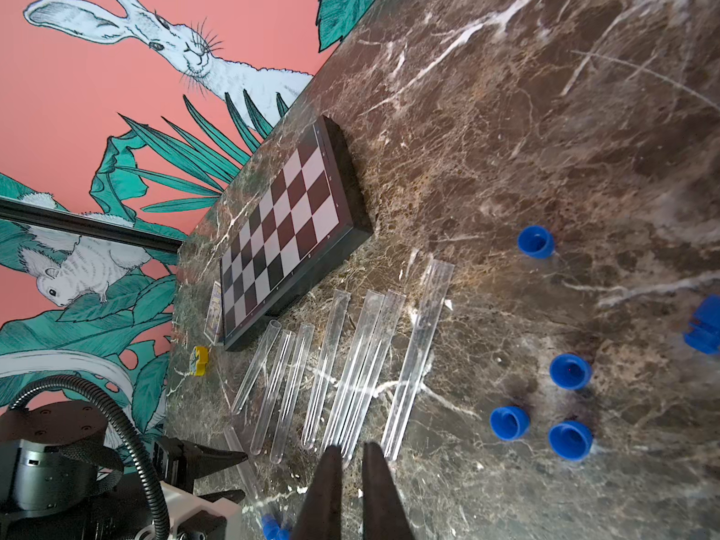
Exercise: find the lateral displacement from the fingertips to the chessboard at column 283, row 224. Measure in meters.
left: 0.077 m
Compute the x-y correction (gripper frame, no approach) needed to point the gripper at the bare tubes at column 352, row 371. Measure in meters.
right: 0.003 m; down: 0.106 m
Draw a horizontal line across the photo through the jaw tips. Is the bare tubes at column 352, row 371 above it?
yes
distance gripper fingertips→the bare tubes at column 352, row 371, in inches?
~7.4 in
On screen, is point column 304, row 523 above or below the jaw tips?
below
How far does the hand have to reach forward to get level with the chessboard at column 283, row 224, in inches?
~11.2 in
